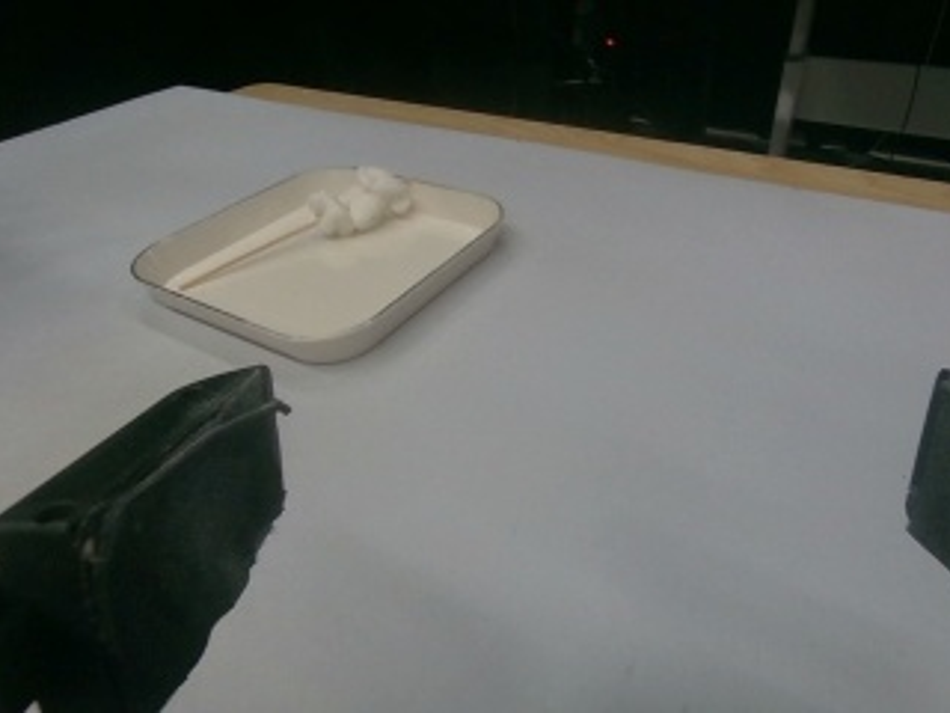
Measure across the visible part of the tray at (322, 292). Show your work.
Physical size ≈ 15.5 cm
Edge pixels: (207, 323), (468, 193)
Size in the image = √((468 - 207)² + (323 - 193)²) = 292 px
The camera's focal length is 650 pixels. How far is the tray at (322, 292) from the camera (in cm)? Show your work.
Distance = focal length × physical size / size in the image = 650 × 15.5 / 292 = 34.5 cm
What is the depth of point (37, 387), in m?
0.27
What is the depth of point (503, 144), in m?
0.48
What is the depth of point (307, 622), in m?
0.18
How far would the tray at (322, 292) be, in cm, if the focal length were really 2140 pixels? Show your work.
Distance = focal length × physical size / size in the image = 2140 × 15.5 / 292 = 113.6 cm
